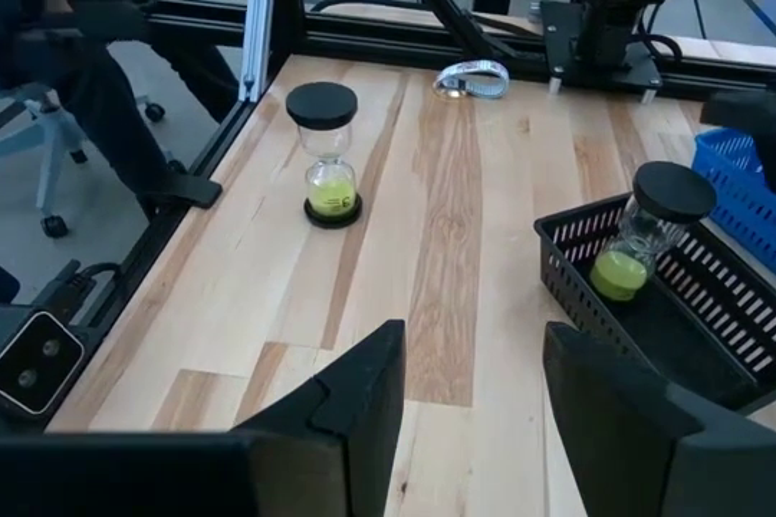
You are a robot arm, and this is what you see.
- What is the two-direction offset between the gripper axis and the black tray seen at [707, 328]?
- You'd move 17.9 centimetres right and 10.0 centimetres down.
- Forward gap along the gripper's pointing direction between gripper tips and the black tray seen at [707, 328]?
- 18.9 centimetres forward.
